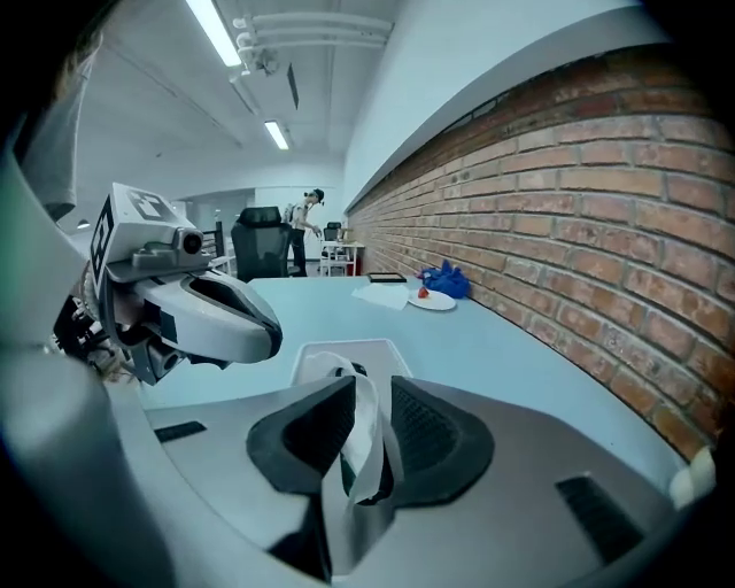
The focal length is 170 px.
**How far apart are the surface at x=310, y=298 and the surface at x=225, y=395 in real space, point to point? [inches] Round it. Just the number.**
14

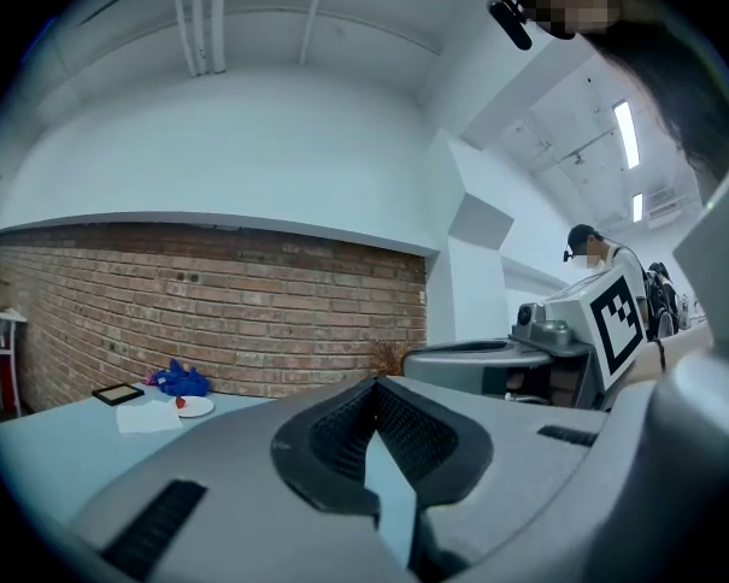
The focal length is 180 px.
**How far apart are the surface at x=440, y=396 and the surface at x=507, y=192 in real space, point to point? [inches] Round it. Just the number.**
76

